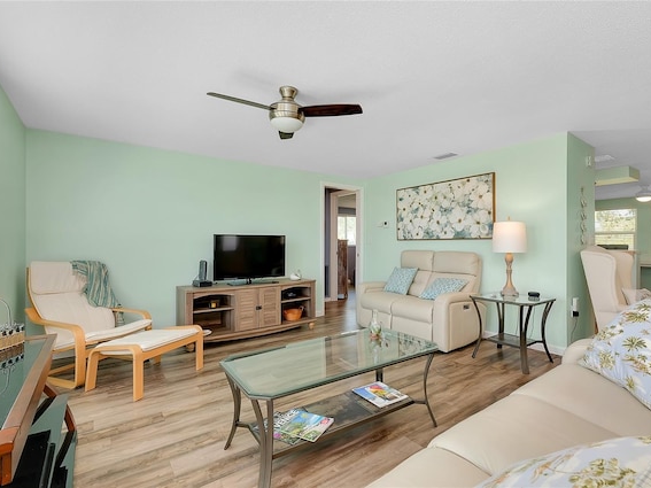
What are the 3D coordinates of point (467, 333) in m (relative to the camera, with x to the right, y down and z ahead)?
(1.58, 0.99, 3.51)

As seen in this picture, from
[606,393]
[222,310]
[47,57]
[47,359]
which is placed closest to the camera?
[606,393]

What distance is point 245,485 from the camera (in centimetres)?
157

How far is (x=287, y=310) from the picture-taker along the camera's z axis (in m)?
4.39

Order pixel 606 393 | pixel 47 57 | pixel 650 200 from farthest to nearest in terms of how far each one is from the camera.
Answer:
pixel 650 200 → pixel 47 57 → pixel 606 393

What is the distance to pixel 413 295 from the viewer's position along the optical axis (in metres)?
4.21

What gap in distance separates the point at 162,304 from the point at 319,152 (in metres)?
2.62

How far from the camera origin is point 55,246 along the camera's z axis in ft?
10.9

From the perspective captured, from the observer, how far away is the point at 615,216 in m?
7.21

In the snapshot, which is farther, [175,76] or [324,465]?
[175,76]

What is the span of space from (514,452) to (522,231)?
2739mm

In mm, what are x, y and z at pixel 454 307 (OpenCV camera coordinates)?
(1358, 665, 3345)

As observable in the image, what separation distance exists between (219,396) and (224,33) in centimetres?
243

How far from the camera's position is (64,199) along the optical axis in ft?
11.1

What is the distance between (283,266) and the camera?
177 inches

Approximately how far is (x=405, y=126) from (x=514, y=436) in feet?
8.80

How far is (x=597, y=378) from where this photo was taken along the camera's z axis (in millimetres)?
1467

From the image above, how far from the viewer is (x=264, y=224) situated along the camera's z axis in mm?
4659

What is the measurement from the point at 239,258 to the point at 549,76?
354 centimetres

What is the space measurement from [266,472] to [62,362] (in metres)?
2.85

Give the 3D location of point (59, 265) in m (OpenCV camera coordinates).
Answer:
(-2.49, 0.20, 3.10)

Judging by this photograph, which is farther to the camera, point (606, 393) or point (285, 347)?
point (285, 347)

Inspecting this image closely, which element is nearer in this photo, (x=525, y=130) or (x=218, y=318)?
(x=525, y=130)
